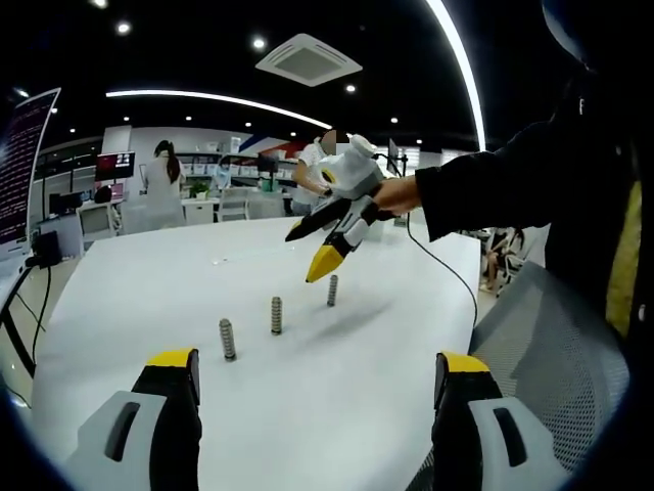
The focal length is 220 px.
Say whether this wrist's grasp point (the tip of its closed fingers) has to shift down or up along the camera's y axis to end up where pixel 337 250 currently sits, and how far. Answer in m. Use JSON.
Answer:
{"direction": "up", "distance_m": 0.064}

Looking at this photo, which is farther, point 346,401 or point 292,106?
point 292,106

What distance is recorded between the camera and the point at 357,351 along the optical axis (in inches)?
10.75

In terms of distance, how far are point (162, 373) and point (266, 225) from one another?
1.087 m

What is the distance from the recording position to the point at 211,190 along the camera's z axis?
319.5cm

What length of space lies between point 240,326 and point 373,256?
537 mm

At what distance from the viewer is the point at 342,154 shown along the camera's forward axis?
0.877 feet

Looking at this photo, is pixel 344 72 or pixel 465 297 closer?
pixel 465 297

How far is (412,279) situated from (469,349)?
0.266 meters

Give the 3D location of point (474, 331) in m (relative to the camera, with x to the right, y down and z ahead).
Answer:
(0.295, 0.149, 0.321)

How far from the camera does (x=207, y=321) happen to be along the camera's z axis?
294 mm

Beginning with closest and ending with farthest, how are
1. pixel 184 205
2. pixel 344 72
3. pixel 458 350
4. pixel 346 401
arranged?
pixel 346 401
pixel 458 350
pixel 344 72
pixel 184 205

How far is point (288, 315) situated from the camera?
1.131 ft

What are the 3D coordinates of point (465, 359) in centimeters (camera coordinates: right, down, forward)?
(7.4, 5.4, 8.3)

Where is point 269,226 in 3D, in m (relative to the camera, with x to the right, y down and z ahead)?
(-0.272, -0.146, 1.091)

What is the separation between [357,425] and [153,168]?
8.074 feet

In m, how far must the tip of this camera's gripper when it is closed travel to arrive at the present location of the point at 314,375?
0.138

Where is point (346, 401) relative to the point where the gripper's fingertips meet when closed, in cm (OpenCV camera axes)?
(2.3, 9.6, 7.4)

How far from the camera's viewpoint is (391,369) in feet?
0.781

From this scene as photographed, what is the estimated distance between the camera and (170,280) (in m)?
0.396

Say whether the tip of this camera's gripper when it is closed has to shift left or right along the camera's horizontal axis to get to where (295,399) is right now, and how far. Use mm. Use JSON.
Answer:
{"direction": "left", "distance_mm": 31}

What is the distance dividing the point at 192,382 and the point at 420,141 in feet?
19.789

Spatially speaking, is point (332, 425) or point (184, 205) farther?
point (184, 205)

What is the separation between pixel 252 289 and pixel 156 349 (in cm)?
23.1

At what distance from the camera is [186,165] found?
4.153 meters

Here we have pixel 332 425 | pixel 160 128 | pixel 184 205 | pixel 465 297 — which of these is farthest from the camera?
pixel 160 128

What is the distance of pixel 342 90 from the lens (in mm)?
3086
